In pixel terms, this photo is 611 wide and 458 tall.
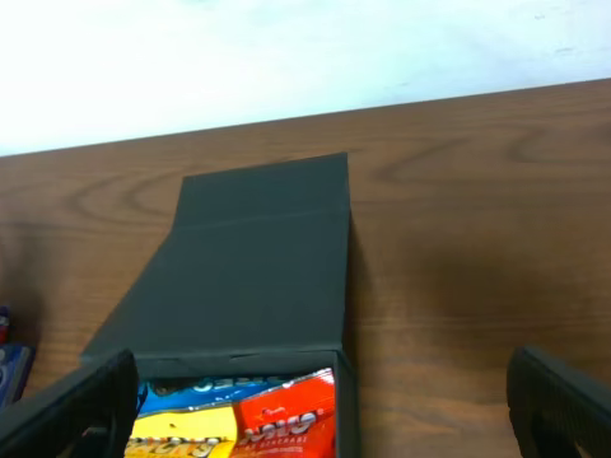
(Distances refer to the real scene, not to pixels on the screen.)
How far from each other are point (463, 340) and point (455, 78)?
30.8 centimetres

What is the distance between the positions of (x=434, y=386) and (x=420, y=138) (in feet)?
0.862

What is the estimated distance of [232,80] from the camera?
0.506m

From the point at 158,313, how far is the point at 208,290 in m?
0.043

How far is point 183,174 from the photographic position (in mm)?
513

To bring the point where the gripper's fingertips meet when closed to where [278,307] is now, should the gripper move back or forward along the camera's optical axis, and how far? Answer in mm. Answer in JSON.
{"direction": "forward", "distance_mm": 222}

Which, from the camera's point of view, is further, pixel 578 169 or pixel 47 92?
pixel 47 92

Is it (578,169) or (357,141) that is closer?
(578,169)

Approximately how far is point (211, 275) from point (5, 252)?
0.319 m

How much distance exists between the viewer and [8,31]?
1.595 feet

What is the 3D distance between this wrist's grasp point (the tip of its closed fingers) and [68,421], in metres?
0.049

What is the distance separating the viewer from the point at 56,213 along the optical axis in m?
0.532

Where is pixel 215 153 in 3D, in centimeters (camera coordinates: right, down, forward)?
(-11.2, -9.5, 51.9)

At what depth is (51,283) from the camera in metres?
0.470

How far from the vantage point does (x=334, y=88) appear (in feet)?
1.649

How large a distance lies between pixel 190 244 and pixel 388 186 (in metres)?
0.215

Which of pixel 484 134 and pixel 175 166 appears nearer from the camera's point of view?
pixel 484 134

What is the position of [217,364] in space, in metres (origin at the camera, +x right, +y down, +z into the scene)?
(-0.063, 0.097, 0.298)

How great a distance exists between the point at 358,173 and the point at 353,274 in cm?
12.0

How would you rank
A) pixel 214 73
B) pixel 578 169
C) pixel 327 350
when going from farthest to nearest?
pixel 214 73, pixel 578 169, pixel 327 350

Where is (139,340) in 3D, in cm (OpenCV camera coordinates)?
(-12.6, 8.5, 31.8)

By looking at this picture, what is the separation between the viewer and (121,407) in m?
0.091

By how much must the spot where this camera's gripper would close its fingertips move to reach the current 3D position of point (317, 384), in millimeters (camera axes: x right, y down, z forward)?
(6, 73, 190)

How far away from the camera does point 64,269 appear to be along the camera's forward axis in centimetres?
47.8

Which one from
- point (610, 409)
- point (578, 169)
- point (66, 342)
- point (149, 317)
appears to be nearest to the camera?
point (610, 409)

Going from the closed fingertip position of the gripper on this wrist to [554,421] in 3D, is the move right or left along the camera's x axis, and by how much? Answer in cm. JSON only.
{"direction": "right", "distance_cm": 4.2}

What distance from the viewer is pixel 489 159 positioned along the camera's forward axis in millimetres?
417
